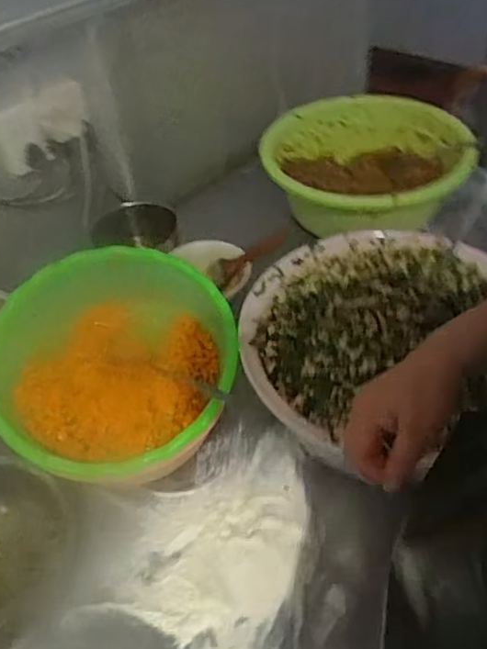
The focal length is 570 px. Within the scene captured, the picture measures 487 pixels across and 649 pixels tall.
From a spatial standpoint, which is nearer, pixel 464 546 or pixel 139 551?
pixel 464 546

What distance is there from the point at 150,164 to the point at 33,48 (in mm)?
599

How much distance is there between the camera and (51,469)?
60.7cm

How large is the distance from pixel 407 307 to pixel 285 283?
0.199m

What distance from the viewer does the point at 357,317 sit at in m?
0.629

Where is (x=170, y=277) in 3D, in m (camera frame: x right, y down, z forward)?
(-0.098, -0.063, 0.765)

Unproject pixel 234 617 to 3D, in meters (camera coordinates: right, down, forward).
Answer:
(-0.009, 0.299, 0.585)

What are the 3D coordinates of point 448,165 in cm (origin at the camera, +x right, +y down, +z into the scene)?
(36.6, -28.3, 100.6)

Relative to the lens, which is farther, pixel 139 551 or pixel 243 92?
pixel 243 92

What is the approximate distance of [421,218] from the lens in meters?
0.919

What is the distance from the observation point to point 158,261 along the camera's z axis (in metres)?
0.759

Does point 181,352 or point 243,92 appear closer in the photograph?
point 181,352

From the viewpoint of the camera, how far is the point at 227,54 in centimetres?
124.8

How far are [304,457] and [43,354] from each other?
1.160 feet

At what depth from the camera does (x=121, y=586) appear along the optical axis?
61.9cm

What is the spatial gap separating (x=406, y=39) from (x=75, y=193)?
50.33 inches

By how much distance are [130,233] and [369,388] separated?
0.713m

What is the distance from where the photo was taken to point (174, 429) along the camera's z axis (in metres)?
0.674

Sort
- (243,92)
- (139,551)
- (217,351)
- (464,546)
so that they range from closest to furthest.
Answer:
(464,546), (139,551), (217,351), (243,92)

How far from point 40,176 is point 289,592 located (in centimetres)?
69.3

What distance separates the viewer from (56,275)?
2.417 ft

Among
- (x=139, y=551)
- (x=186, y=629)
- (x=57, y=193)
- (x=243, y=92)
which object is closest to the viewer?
(x=186, y=629)

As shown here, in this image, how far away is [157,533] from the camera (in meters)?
0.656
